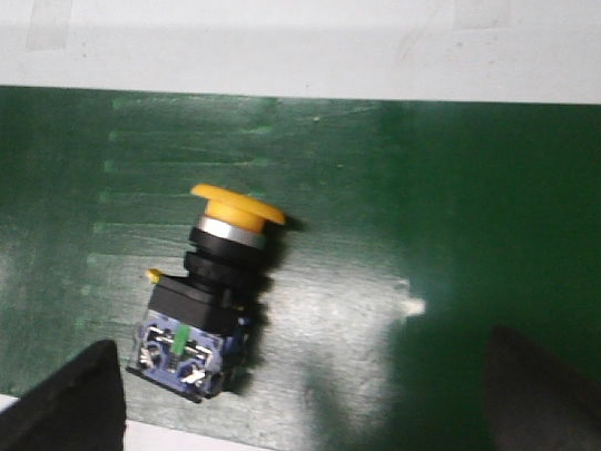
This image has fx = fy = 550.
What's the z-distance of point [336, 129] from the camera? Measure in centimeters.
About 23.5 centimeters.

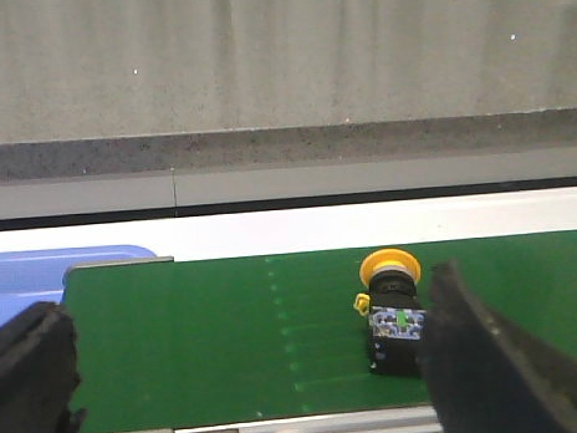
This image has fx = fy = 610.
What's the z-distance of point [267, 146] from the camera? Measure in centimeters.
About 59.8 centimeters.

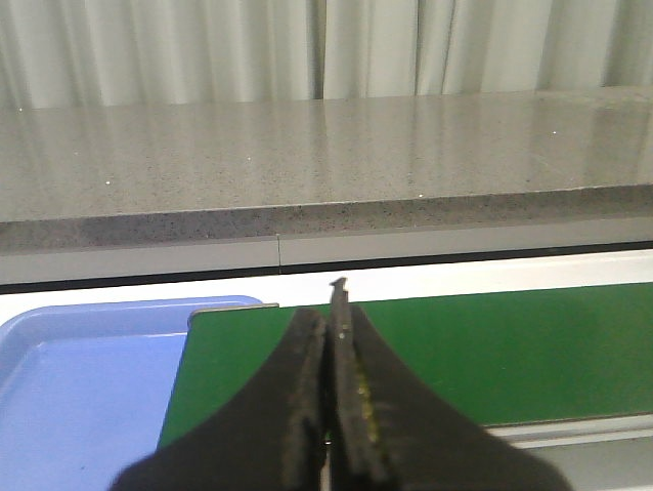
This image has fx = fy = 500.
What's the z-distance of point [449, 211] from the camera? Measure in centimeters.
About 60.6 centimeters.

